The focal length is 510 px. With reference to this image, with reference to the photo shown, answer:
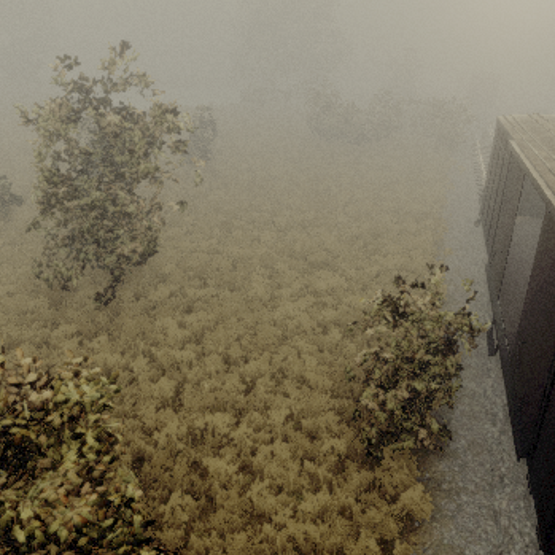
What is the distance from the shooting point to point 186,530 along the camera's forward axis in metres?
8.78

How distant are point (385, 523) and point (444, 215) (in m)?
17.3

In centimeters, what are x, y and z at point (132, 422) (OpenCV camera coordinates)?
(-280, 278, 1055)

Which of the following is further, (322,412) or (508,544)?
(322,412)

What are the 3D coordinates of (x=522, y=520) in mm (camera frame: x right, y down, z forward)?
(3867, 3784, 8191)

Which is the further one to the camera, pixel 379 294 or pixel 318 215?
pixel 318 215

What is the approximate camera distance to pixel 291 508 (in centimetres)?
898

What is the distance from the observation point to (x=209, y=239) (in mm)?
19833

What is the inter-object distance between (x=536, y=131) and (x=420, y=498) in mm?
10273

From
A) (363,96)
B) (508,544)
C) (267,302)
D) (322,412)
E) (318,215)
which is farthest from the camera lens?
(363,96)

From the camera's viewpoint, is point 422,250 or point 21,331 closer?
point 21,331

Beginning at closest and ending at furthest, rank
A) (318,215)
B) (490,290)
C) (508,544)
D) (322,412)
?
(508,544), (322,412), (490,290), (318,215)

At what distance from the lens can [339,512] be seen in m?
9.12

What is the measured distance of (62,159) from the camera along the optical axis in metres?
12.5

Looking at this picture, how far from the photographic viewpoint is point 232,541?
8215 millimetres

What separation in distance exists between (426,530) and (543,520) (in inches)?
87.8

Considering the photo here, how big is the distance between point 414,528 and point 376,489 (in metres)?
0.84

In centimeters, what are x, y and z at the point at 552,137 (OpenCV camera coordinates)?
(705, -359, 1230)

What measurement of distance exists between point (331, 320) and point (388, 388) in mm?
4896
